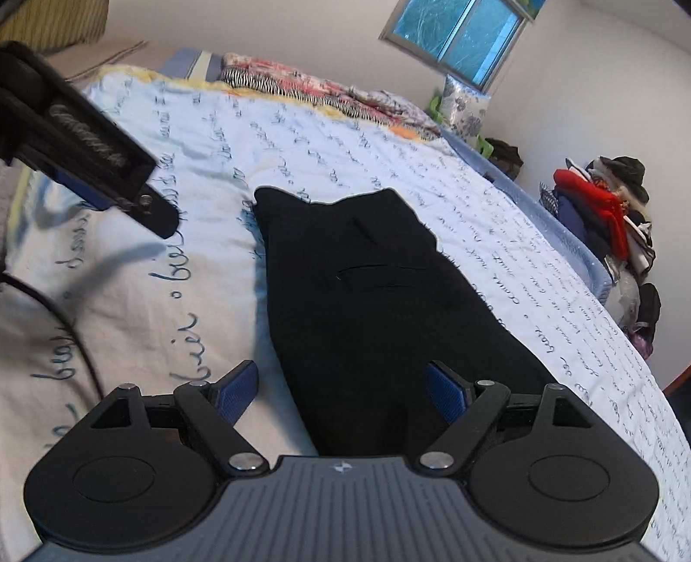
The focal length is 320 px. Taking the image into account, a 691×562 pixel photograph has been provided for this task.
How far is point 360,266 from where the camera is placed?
0.23m

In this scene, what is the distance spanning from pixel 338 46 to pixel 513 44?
1624mm

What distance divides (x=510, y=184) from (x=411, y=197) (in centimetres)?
102.7

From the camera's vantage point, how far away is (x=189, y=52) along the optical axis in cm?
102.8

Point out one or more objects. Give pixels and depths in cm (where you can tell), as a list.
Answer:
- pants [368, 302]: 20.6 cm
- dark cable [82, 346]

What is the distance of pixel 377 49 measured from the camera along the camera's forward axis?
5.875 ft

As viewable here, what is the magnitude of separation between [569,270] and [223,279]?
74.4cm

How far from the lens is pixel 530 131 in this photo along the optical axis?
7.946ft

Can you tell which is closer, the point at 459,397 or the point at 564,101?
the point at 459,397

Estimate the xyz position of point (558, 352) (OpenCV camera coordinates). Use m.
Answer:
(0.243, 0.079, 0.306)

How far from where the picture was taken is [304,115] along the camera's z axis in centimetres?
59.8

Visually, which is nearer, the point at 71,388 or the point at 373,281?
the point at 71,388

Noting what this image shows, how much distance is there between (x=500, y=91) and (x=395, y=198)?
9.484ft

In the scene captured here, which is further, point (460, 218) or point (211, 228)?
point (460, 218)

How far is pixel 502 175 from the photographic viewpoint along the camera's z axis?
1238 millimetres

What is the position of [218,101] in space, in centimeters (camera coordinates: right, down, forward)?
(-21.2, -30.2, 45.7)

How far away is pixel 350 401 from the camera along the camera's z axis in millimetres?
152

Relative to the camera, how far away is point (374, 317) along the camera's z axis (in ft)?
0.65
